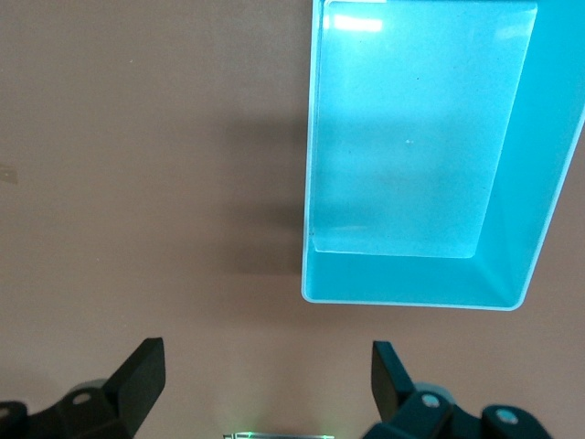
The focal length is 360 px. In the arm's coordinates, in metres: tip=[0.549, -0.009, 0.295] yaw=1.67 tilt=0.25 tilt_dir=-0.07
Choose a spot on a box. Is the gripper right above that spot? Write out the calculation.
Box: pixel (548, 183)
Going straight down, the gripper lands at: (293, 183)
Error right in the picture ≈ 0.252 m
Error up in the picture ≈ 0.025 m
Picture right, in the arm's axes = (cos(yaw), sin(yaw)) = (cos(1.67), sin(1.67)) = (-0.099, 0.995)
Picture up, in the arm's axes = (-sin(yaw), cos(yaw)) = (-0.995, -0.099)
Move = error right * picture right + error up * picture up = 0.252 * (-0.099, 0.995) + 0.025 * (-0.995, -0.099) = (-0.050, 0.248) m
Target = tip + move = (0.549, -0.009) + (-0.050, 0.248) = (0.499, 0.239) m
Length of the move = sqrt((-0.050)^2 + 0.248^2) = 0.253 m
Lined up (within 0.02 m)? 0.253 >= 0.02, so no
